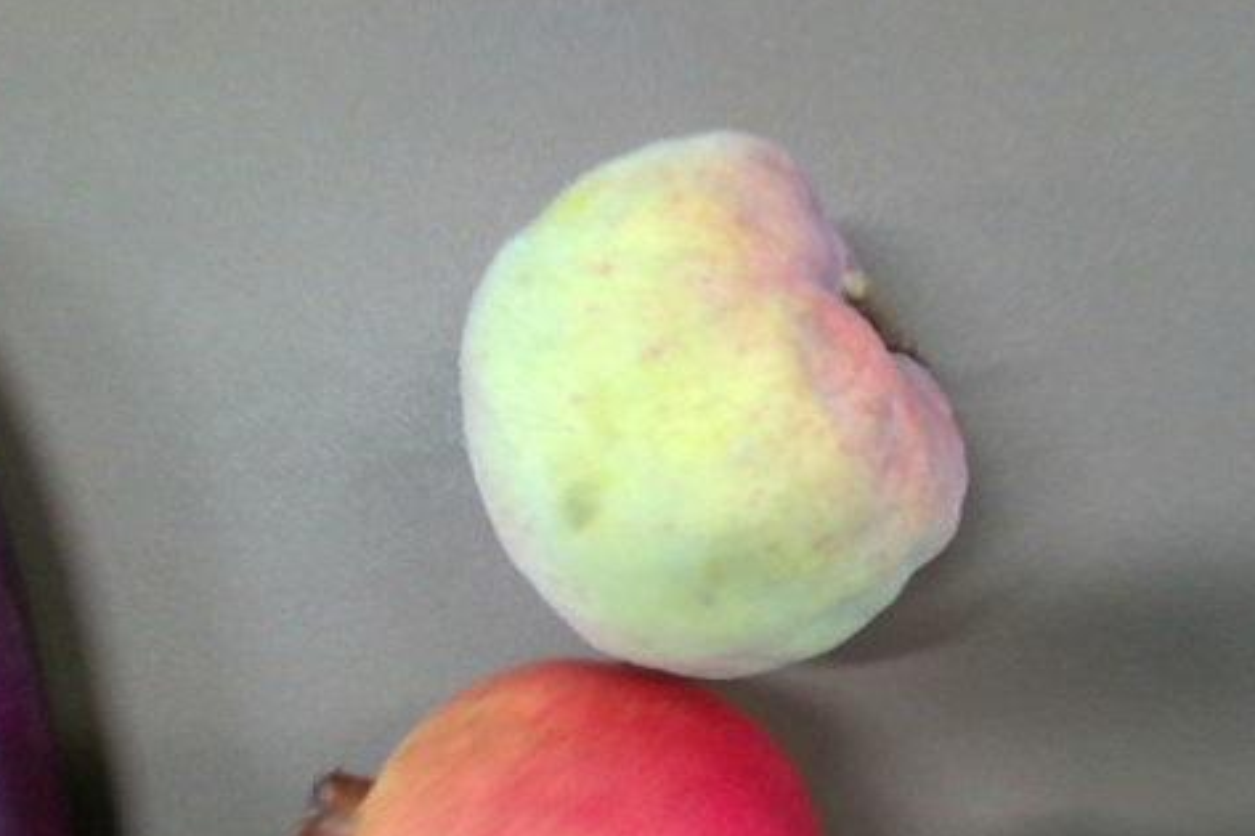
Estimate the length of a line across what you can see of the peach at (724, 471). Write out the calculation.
Real size ≈ 7.3 cm
Edge pixels: (553, 204), (835, 644)
Apparent size = sqrt((835 - 553)^2 + (644 - 204)^2) = 523 px
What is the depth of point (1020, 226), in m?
0.19
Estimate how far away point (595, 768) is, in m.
0.14
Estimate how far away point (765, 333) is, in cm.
12.9
